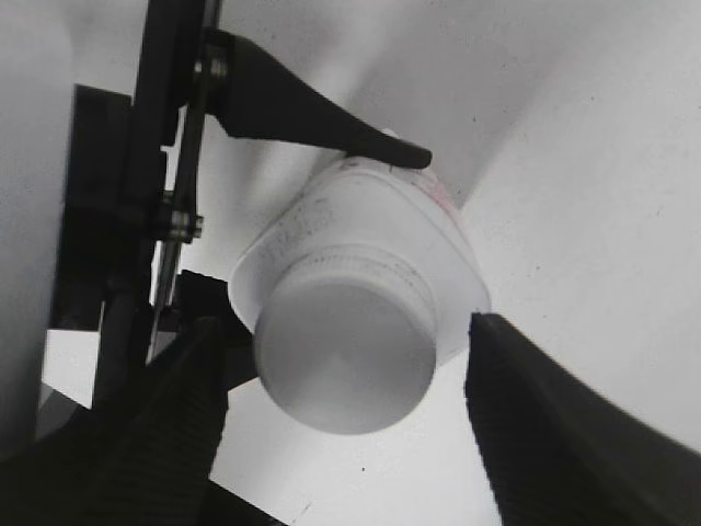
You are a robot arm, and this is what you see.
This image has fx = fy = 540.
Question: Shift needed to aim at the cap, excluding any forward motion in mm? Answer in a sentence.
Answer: That's 1 millimeter to the left and 4 millimeters up.

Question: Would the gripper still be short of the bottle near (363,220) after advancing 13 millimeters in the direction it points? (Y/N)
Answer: Y.

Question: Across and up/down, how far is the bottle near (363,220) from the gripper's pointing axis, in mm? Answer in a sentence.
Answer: To center the bottle near (363,220) on the tool axis, the gripper moves 4 millimeters to the right and 22 millimeters up.

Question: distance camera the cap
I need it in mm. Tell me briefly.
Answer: Somewhere near 117 millimeters.

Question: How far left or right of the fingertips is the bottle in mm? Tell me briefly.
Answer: 4 millimeters to the right, roughly.

